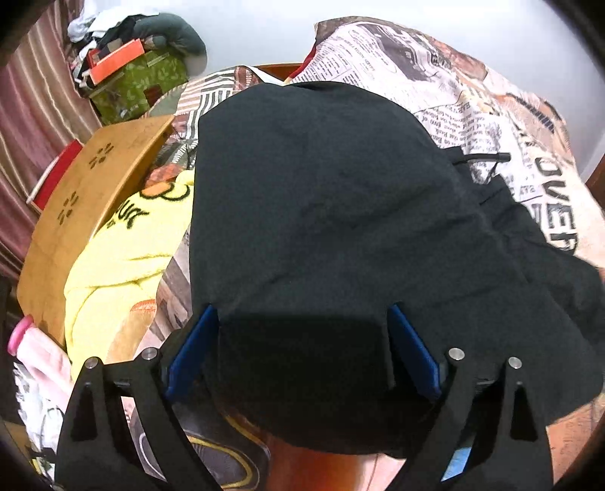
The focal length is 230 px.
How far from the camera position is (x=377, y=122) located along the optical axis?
146 mm

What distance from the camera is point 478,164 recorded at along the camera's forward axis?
197 mm

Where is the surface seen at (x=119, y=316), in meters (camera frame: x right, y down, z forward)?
(-0.118, 0.047, 0.111)

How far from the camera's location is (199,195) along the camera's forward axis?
0.437ft

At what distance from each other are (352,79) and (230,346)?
1.004ft

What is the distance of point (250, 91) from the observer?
15.0cm

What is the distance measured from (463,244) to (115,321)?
0.23 meters

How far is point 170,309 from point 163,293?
0.01 meters

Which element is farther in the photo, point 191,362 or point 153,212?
point 153,212

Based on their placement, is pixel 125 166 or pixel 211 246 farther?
pixel 125 166

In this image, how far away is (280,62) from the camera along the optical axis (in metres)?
0.94

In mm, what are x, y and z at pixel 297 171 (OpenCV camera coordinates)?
(-3, -42, 129)

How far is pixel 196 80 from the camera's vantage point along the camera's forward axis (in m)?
0.55

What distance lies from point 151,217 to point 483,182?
32.3cm

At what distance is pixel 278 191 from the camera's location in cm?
12.5

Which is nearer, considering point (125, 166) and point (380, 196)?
point (380, 196)

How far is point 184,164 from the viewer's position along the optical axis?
15.67 inches

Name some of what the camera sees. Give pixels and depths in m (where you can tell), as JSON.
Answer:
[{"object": "orange box", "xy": [115, 60]}, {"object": "plain pale wall", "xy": [257, 30]}, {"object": "black garment", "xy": [321, 226], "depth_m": 0.121}, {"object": "yellow printed cloth", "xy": [125, 264], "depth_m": 0.128}, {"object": "green patterned box", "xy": [132, 87], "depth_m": 0.652}, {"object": "wooden lap tray", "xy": [87, 196]}]
